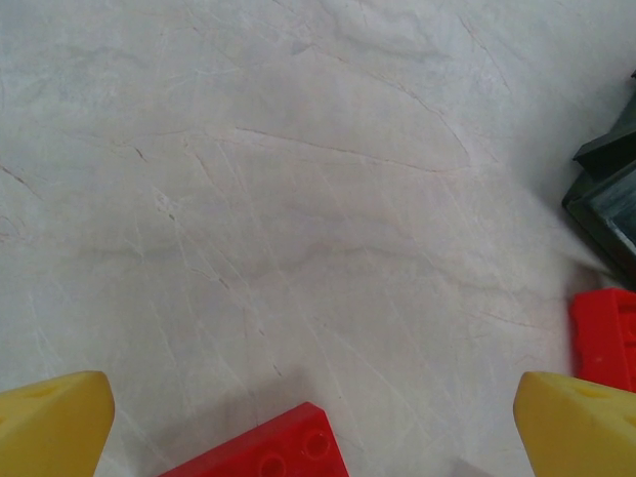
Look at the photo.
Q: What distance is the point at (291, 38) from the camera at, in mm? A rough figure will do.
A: 188
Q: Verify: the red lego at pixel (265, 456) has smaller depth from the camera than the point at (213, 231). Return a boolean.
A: True
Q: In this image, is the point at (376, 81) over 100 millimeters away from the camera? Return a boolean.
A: True
